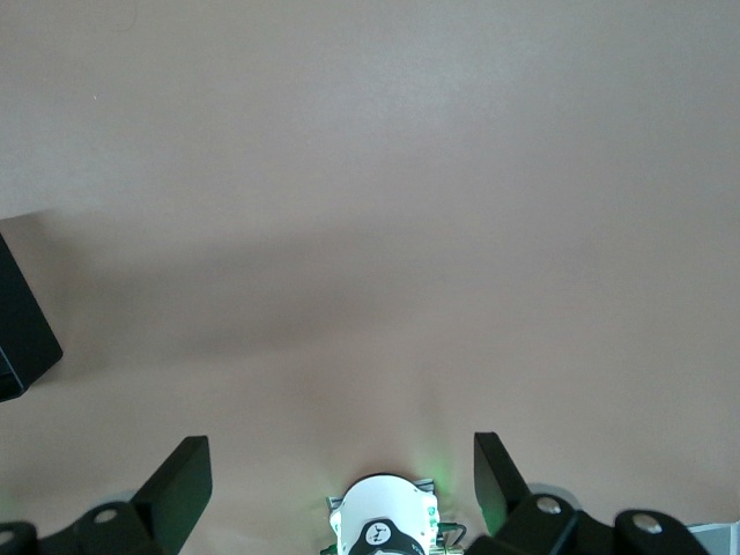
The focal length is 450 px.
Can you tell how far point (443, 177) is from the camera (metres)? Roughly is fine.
0.62 metres.

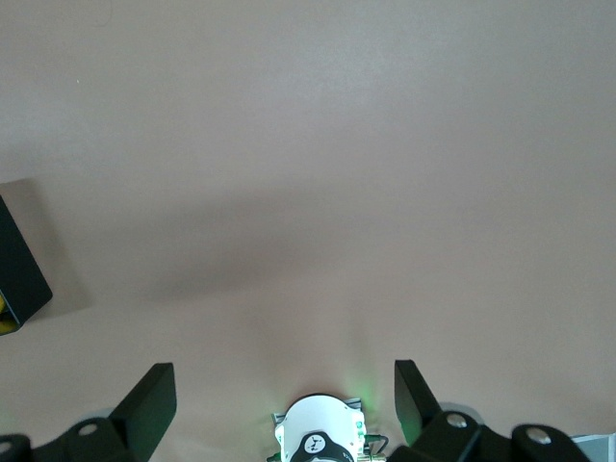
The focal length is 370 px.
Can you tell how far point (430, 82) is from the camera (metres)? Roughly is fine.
0.59 metres.

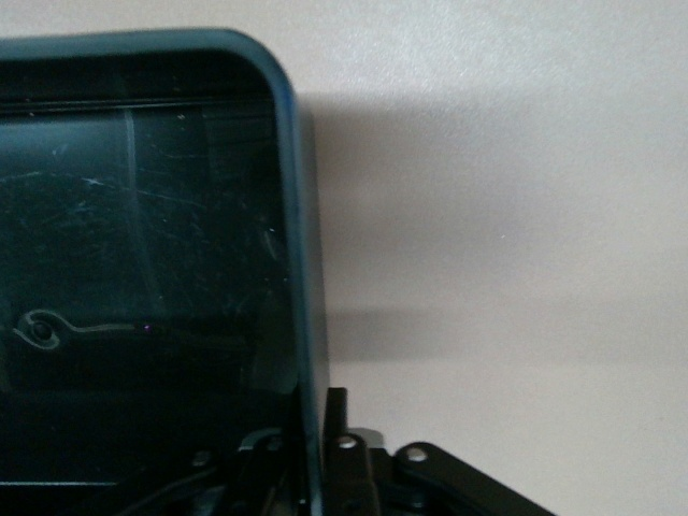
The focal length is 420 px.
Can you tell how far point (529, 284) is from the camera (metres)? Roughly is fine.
0.19 metres.

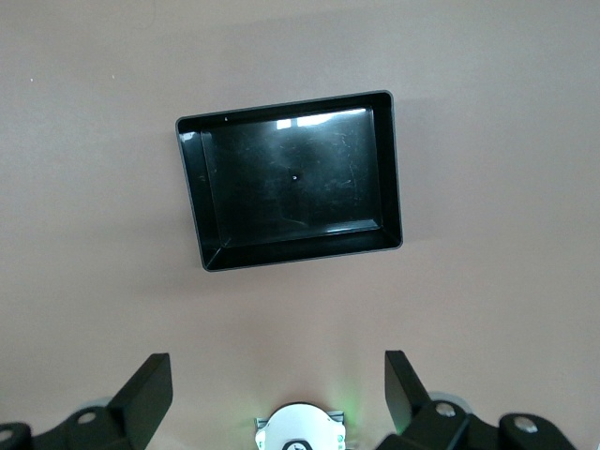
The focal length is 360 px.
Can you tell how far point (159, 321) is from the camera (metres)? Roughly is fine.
0.70 metres.

